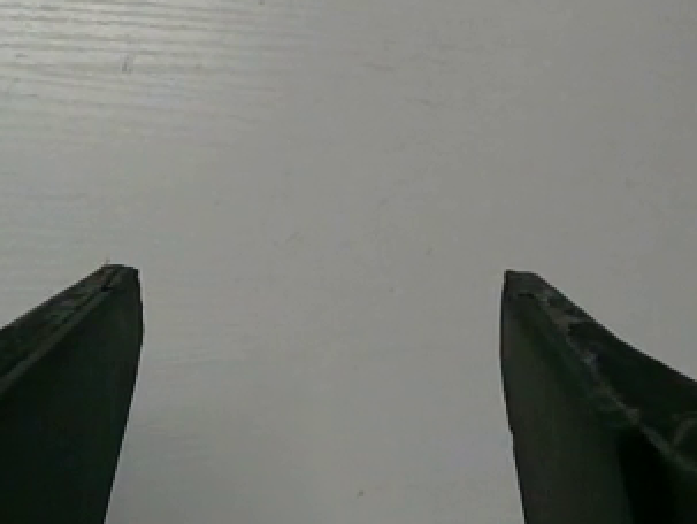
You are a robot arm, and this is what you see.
From the viewpoint of this photo, the spot at x=456, y=447 is 394 millimetres away.
From the viewpoint of this photo, the spot at x=433, y=221 is 381 millimetres away.
From the viewpoint of this photo, the spot at x=150, y=364 is 333 millimetres away.
From the viewpoint of this photo, the spot at x=77, y=24 is 313 millimetres away.
From the viewpoint of this photo, the spot at x=100, y=357 is 129 millimetres away.
